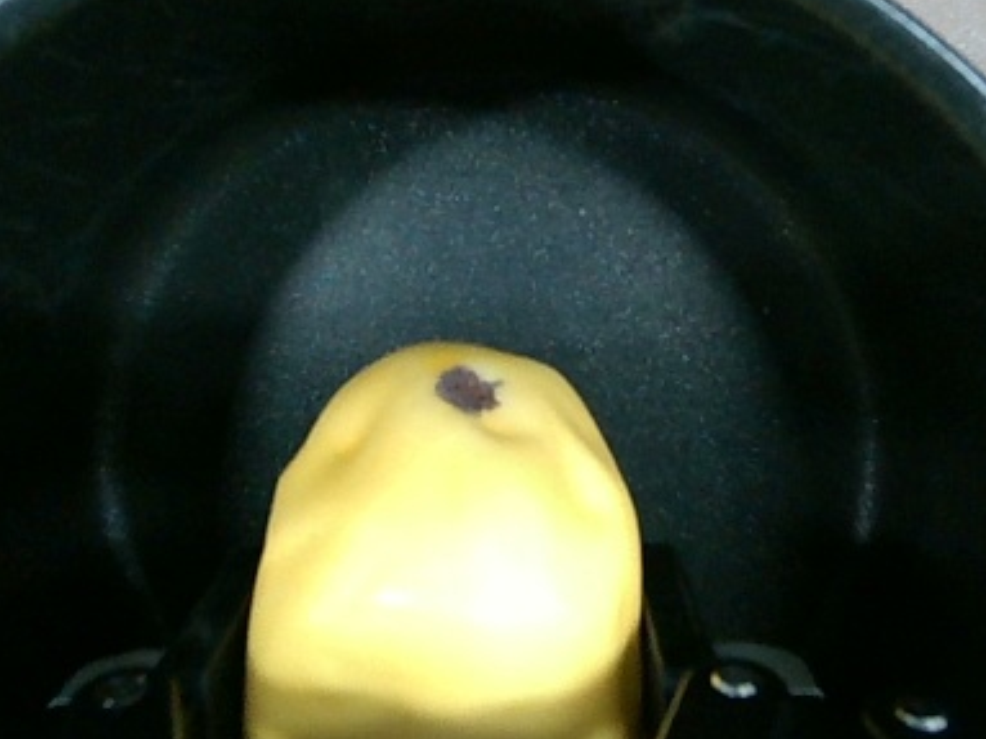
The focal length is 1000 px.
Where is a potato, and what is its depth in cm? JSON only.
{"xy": [444, 611], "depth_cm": 12.2}
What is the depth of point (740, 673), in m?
0.114
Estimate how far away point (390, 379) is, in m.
0.143
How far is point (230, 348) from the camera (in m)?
0.198
